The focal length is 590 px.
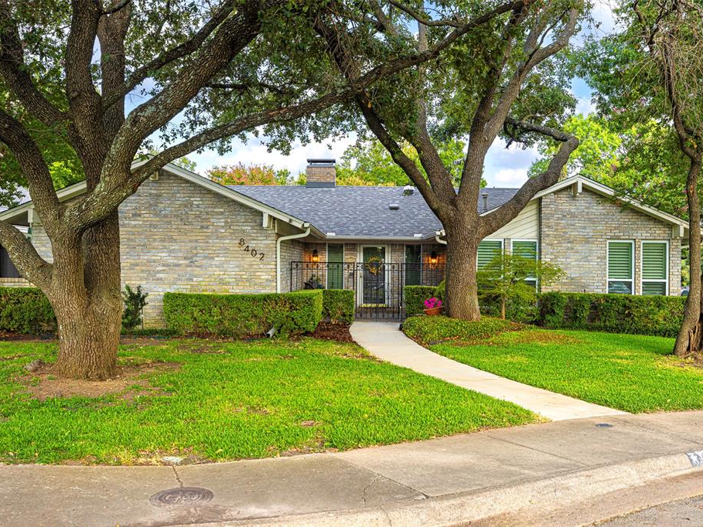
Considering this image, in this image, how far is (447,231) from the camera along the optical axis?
15067 millimetres

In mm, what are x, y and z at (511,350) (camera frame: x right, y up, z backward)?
(3340, -1814, -12313)

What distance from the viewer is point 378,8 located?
36.9 feet

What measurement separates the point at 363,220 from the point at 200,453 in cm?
1611

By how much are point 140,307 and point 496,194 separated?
13.9 metres

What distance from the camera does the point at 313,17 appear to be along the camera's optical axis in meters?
9.85

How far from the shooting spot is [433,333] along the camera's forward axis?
1385 centimetres

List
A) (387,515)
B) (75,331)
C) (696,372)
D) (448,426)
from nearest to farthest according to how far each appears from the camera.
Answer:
(387,515)
(448,426)
(75,331)
(696,372)

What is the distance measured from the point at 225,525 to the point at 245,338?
10.0 m

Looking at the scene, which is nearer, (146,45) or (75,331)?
(75,331)

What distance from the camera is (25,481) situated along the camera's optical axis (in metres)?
4.86

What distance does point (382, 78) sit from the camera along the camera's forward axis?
37.8ft

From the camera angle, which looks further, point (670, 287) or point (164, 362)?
point (670, 287)

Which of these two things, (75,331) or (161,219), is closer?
(75,331)

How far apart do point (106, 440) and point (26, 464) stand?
2.40ft

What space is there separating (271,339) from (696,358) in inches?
346

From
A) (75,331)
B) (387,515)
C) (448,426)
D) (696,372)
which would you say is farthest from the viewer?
(696,372)

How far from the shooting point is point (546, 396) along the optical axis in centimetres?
834

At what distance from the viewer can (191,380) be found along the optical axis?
867cm

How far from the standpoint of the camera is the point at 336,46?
11.1 metres

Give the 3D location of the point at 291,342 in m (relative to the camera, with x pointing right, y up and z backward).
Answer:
(-1.31, -1.75, -13.17)

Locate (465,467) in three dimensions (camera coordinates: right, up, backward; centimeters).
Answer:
(100, -178, -516)

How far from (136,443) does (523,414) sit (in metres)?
4.35
